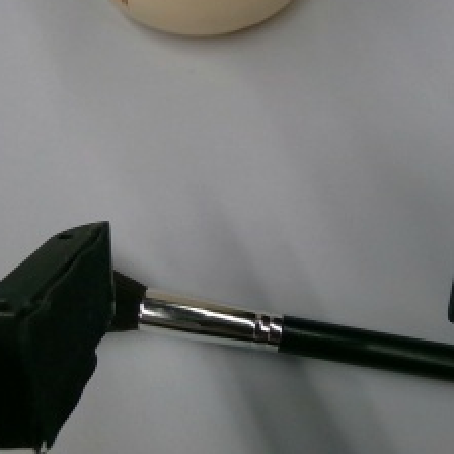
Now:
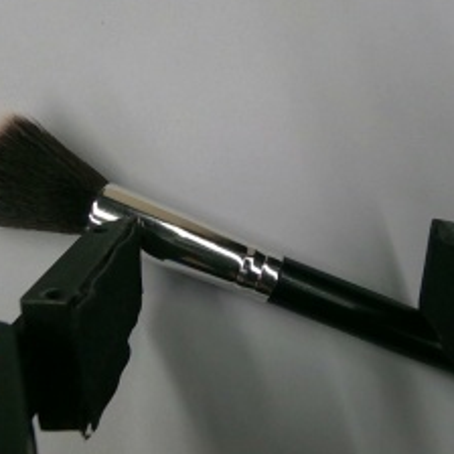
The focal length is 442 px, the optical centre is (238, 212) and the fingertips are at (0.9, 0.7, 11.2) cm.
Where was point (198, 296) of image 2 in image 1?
[227, 361]
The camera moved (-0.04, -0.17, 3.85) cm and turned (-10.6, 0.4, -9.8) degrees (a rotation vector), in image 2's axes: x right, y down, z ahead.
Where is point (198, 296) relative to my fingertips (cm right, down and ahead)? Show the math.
In image 1: (227, 361)
Lens distortion: small
Without the rotation = (227, 361) rotated by (10.6, -0.4, 9.8) degrees = (207, 271)
Parallax in y = 271 - 296 = -25 px
Pixels from centre = 271 - 212 = 59 px
Depth = (focal length * move down - pixels from centre * move ahead) / parallax = (442 * (-0.17) - 59 * 3.85) / (-25) = (-75.14 - 227.15) / (-25) = -302.29 / (-25) = 12.1 cm
Right of the camera = (x - centre x) * depth / focal length = (198 - 238) * 12.1 / 442 = -1.1 cm
Down from the camera = (y - centre y) * depth / focal length = (296 - 212) * 12.1 / 442 = 2.3 cm
Offset = (right, down, depth) - fingertips = (-1.1, 2.3, 12.1) - (0.9, 0.7, 11.2) = (-2.0, 1.6, 0.9) cm
Between the fingers? no
